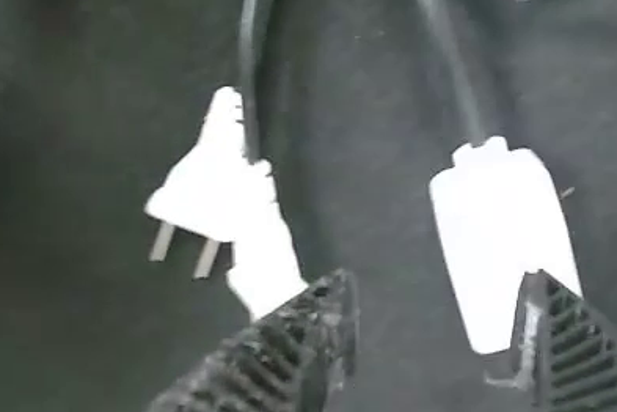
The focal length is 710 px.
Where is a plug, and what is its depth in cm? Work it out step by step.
Pixel: (500, 216)
Opposite edges: (444, 258), (565, 225)
Apparent size = sqrt((565 - 444)^2 + (258 - 225)^2) = 125 px
Physical size: about 3.5 cm
Distance = focal length * physical size / apparent size = 710 * 3.5 / 125 = 19.9 cm
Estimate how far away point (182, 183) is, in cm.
19.0
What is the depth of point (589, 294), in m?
0.21
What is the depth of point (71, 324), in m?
0.21
